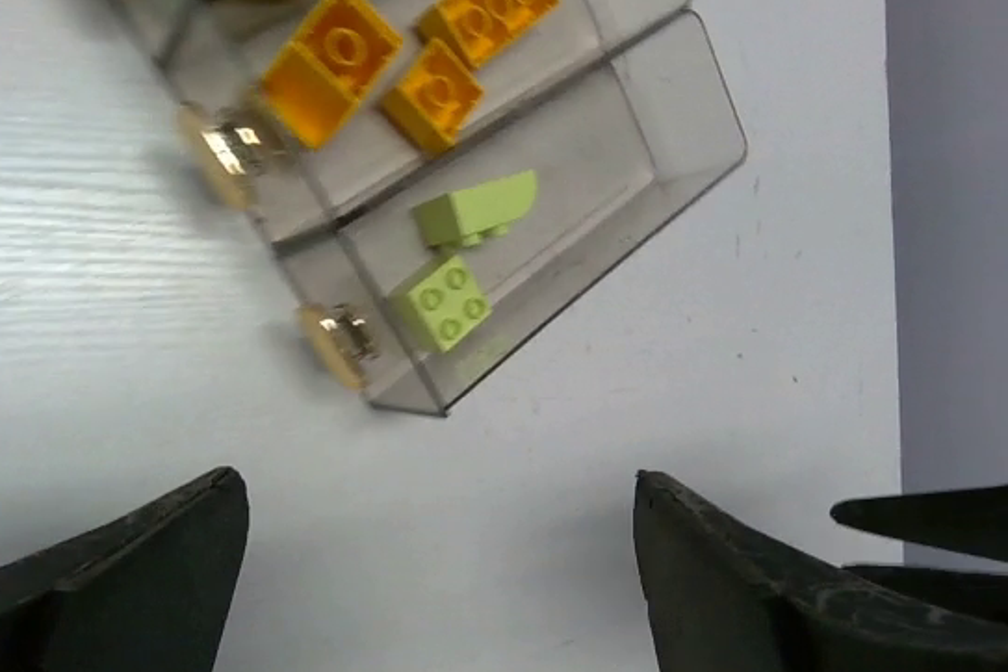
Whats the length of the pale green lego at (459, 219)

approximately 2.1in

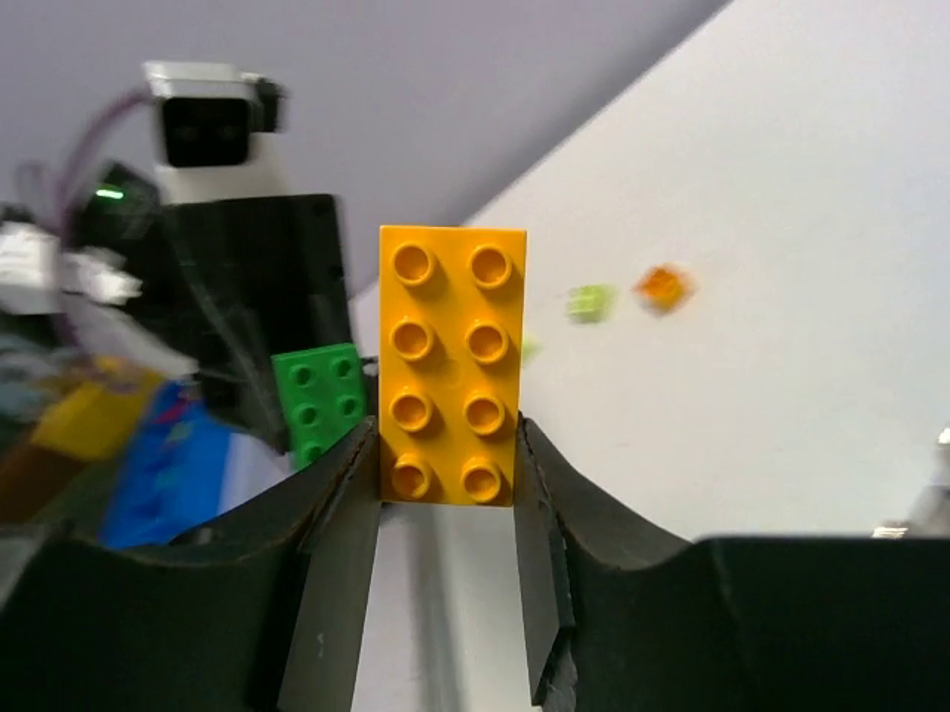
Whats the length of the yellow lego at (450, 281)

approximately 2.4in

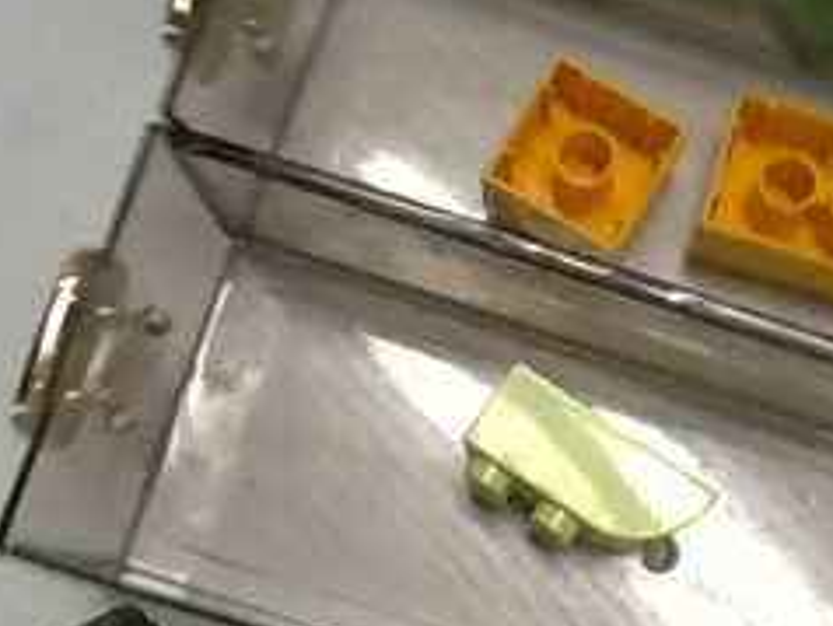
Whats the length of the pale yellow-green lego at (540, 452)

approximately 1.7in

